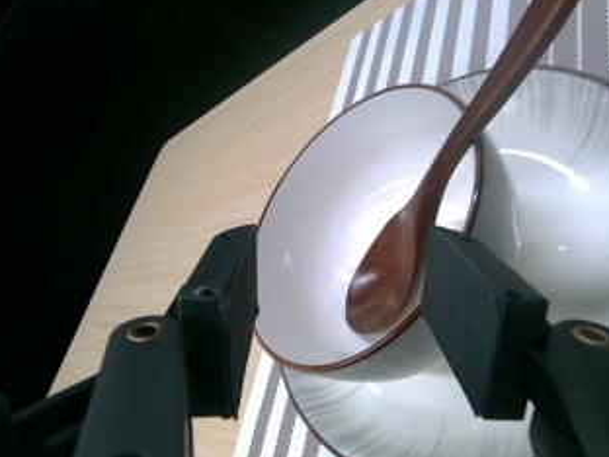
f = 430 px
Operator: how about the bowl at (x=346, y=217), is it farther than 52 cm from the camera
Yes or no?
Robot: No.
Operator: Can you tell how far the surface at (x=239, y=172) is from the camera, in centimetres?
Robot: 45 cm.
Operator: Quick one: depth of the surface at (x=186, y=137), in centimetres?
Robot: 68 cm.
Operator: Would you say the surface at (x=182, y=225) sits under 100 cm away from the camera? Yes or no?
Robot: Yes.
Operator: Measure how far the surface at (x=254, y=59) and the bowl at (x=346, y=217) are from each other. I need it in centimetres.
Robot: 153 cm.
